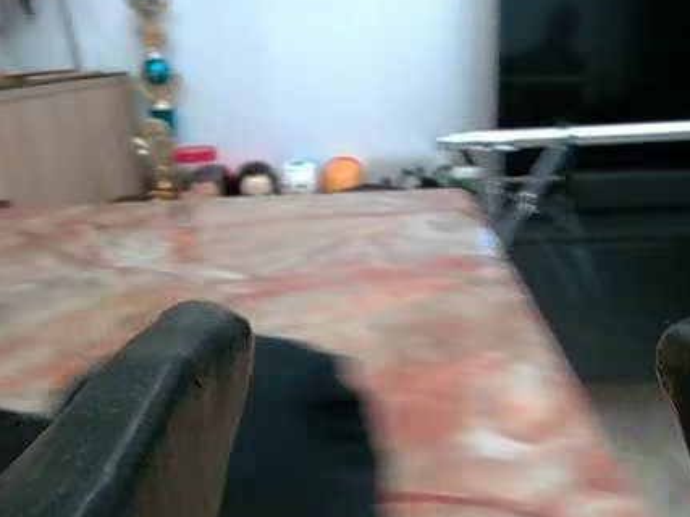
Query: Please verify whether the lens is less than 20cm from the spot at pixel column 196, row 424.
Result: Yes
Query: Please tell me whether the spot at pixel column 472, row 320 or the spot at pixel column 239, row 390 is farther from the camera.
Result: The spot at pixel column 472, row 320
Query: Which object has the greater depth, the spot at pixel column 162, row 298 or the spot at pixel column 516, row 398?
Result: The spot at pixel column 162, row 298
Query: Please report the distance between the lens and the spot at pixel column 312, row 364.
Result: 35.0cm
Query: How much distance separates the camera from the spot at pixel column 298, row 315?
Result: 52.0cm
